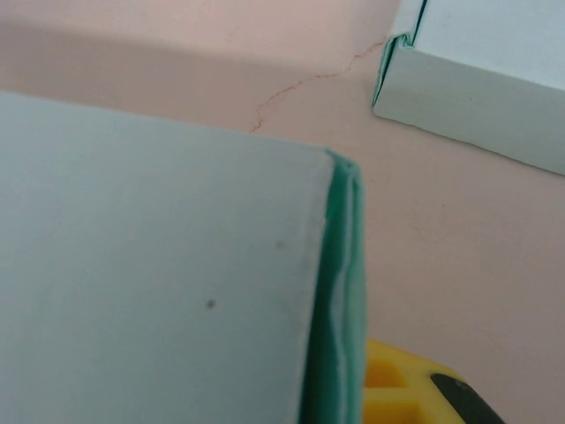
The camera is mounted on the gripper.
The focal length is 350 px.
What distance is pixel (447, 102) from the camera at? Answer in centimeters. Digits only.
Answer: 11.6
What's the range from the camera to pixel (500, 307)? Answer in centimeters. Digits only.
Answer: 12.1
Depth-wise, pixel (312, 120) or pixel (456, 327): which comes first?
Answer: pixel (456, 327)
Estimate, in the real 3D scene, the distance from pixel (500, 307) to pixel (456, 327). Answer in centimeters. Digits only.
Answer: 1.7
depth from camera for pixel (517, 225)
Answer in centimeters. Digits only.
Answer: 12.7
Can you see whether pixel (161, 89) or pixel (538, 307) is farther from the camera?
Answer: pixel (161, 89)
